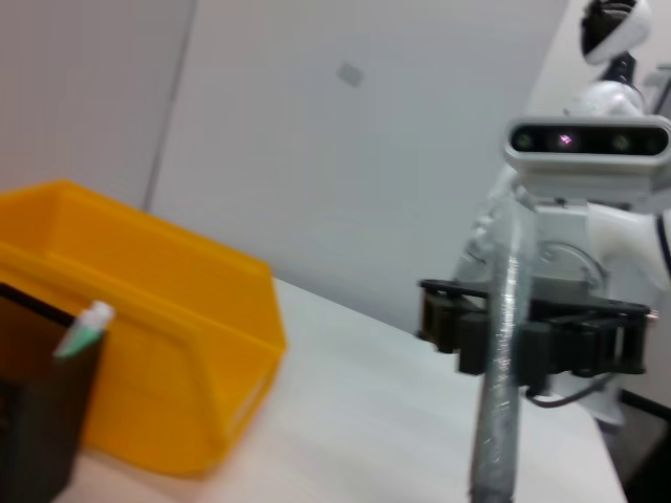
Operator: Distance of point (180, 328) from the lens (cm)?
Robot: Its depth is about 36.9 cm.
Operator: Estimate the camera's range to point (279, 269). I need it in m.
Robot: Depth: 0.841 m.
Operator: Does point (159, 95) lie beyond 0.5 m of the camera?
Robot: yes
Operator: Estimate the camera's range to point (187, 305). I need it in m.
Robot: It's about 0.511 m away.
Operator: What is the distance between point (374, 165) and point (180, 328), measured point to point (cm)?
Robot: The distance is about 46.1 cm.
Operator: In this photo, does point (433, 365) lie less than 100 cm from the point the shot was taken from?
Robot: yes
